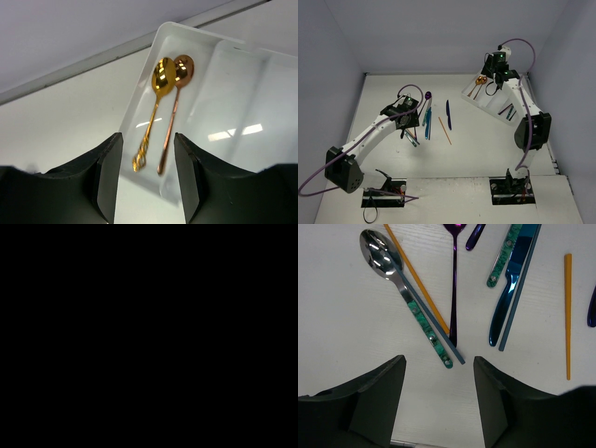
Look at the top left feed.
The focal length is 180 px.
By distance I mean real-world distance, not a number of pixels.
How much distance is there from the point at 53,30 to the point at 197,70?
0.24 metres

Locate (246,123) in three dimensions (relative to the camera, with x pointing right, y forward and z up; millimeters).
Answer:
(158, 291, -19)

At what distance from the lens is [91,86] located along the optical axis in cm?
37.3

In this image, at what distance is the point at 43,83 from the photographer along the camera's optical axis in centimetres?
40.9

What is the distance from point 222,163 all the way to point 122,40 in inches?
12.91

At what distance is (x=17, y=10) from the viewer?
232mm

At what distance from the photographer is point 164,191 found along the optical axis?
0.32 m

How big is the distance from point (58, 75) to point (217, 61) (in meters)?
0.33

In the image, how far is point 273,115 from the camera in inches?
11.09

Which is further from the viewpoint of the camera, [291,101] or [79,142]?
[79,142]

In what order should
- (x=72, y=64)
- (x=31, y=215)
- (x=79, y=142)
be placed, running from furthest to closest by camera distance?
1. (x=72, y=64)
2. (x=79, y=142)
3. (x=31, y=215)

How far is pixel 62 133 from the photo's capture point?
14.97 inches

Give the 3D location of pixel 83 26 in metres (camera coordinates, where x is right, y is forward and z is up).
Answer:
(-0.102, 0.289, 0.135)

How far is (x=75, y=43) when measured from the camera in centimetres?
32.9

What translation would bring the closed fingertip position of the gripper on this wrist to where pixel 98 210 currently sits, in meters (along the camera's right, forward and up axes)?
(-0.022, -0.069, -0.023)

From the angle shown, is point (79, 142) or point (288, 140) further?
point (79, 142)

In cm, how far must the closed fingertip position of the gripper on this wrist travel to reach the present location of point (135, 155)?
19.5

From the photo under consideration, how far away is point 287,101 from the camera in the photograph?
27.8 centimetres

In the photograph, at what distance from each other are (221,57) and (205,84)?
0.05 metres

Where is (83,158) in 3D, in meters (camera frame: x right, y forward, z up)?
(-0.032, 0.092, -0.023)

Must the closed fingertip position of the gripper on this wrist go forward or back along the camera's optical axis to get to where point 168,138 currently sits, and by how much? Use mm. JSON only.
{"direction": "forward", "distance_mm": 171}

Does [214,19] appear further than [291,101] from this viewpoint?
Yes

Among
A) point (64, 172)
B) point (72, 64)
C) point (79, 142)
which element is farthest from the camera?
point (72, 64)

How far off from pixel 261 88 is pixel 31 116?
45.7 cm

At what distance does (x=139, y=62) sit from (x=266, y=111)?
0.23 meters

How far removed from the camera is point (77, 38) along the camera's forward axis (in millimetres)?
314

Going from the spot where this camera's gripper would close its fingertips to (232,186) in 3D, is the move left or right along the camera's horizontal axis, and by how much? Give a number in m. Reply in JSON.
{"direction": "right", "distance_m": 0.021}
